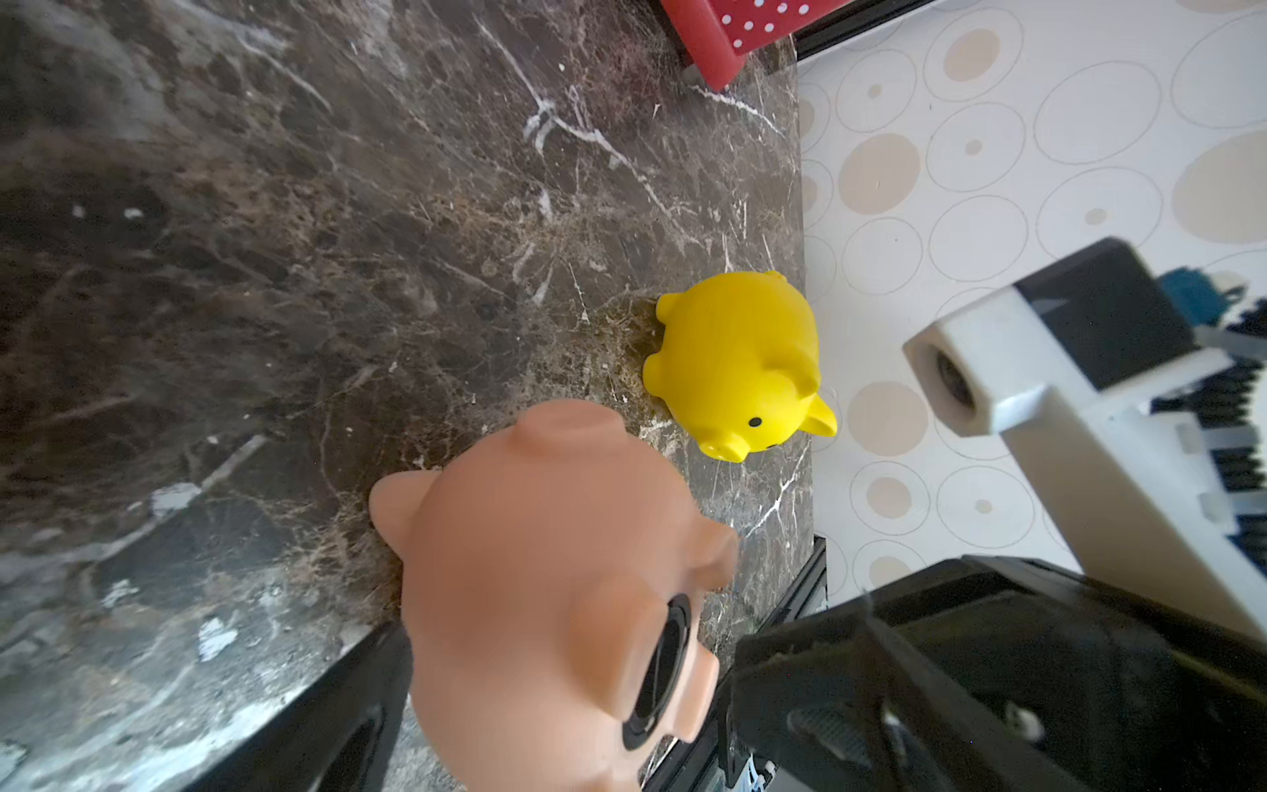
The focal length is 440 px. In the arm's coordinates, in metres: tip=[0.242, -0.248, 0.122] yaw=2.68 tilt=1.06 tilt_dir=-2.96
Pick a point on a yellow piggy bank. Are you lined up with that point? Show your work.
Yellow piggy bank: at (742, 363)
Spot straight below the gripper: (559, 624)
Gap right in the picture ≈ 0.164 m
Gap up in the picture ≈ 0.079 m
Picture right, in the arm's axes = (cos(yaw), sin(yaw)) = (cos(2.68), sin(2.68)) = (-0.895, 0.445)
Picture up, in the arm's axes = (-sin(yaw), cos(yaw)) = (-0.445, -0.895)
Move = gap right × picture right + gap up × picture up = 0.164 × (-0.895, 0.445) + 0.079 × (-0.445, -0.895) = (-0.182, 0.002) m
Target = tip + move = (0.242, -0.248) + (-0.182, 0.002) = (0.060, -0.246) m
Distance to move = √((-0.182)² + 0.002²) = 0.182 m
Lined up (within 0.02 m)? 0.182 ≥ 0.02, so no
